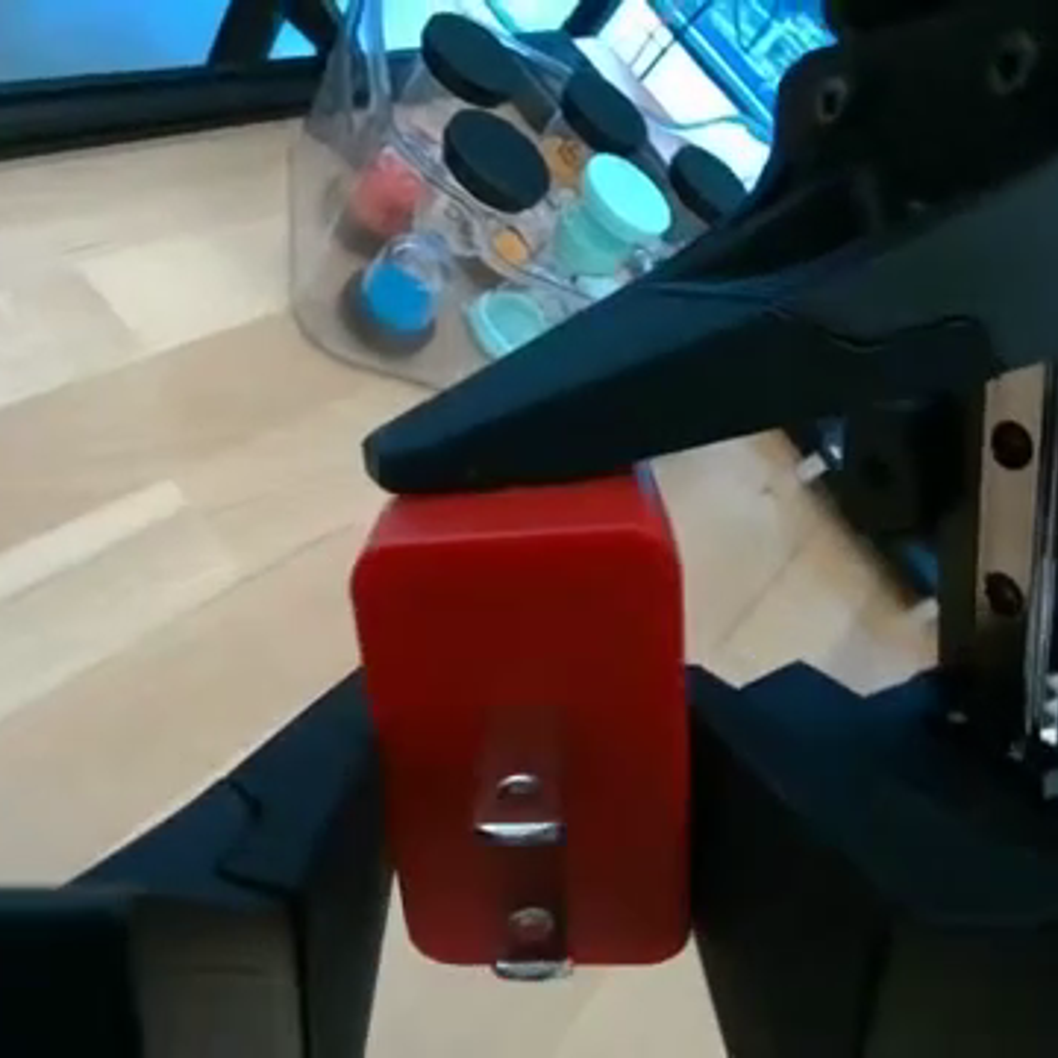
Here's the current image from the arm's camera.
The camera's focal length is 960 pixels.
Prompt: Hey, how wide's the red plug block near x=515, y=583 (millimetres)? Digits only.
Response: 27

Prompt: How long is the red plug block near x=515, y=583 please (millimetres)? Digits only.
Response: 46

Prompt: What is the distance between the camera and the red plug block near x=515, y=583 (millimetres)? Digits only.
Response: 80

